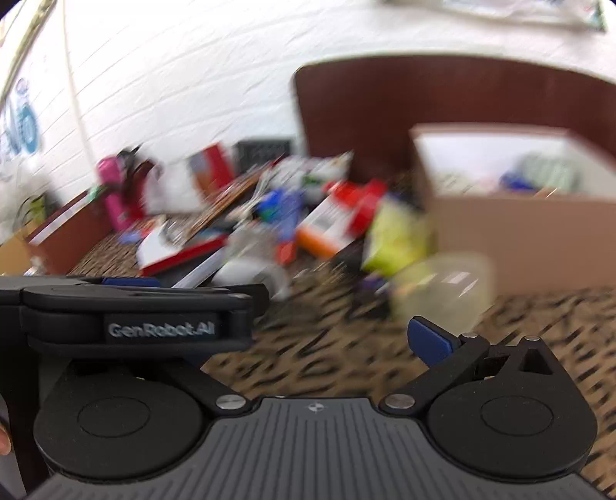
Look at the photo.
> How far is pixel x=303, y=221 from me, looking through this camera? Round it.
0.36 m.
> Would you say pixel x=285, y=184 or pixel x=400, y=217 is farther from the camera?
Pixel x=285, y=184.
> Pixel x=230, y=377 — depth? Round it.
0.24 m.
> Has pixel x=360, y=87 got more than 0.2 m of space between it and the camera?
Yes.
